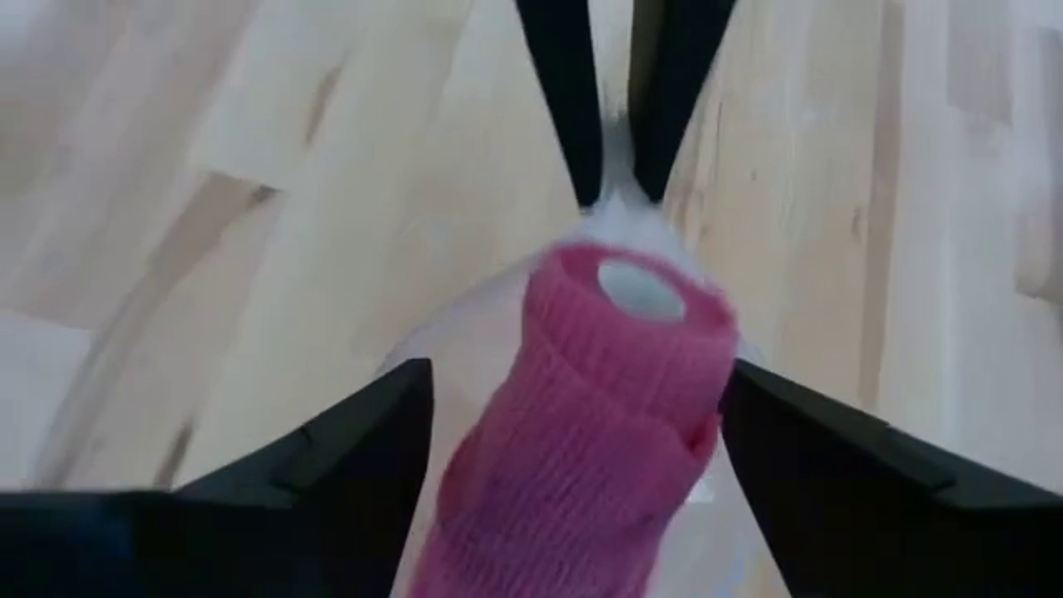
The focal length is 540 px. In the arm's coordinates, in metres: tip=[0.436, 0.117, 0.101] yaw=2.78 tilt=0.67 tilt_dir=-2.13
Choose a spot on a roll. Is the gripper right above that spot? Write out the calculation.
Roll: pixel (600, 414)
Where the gripper would land: (580, 387)
Error right in the picture ≈ -0.003 m
Error up in the picture ≈ -0.008 m
Picture right, in the arm's axes = (cos(yaw), sin(yaw)) = (cos(2.78), sin(2.78)) = (-0.935, 0.354)
Picture up, in the arm's axes = (-sin(yaw), cos(yaw)) = (-0.354, -0.935)
Move = error right × picture right + error up × picture up = -0.003 × (-0.935, 0.354) + (-0.008) × (-0.354, -0.935) = (0.006, 0.006) m
New position = tip + move = (0.436, 0.117) + (0.006, 0.006) = (0.442, 0.123) m
Length of the move = √(0.006² + 0.006²) = 0.008 m
Lined up (within 0.02 m)? 0.008 < 0.02, so yes
